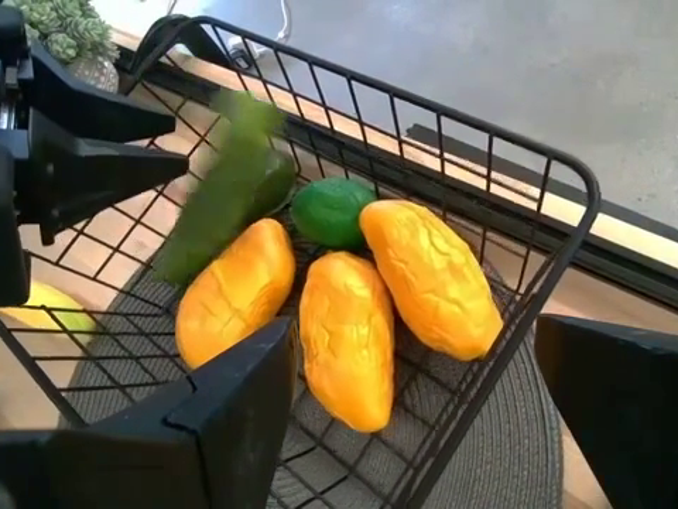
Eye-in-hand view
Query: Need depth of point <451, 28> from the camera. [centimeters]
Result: 151.2 centimeters, roughly.
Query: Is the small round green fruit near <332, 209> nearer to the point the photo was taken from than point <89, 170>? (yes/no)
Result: No.
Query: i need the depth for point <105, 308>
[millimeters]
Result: It's roughly 411 millimeters from the lens.
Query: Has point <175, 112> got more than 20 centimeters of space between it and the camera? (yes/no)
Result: Yes.
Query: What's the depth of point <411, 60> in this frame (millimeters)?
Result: Looks like 1520 millimeters.
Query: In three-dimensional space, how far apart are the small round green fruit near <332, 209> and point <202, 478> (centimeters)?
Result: approx 25.9 centimeters
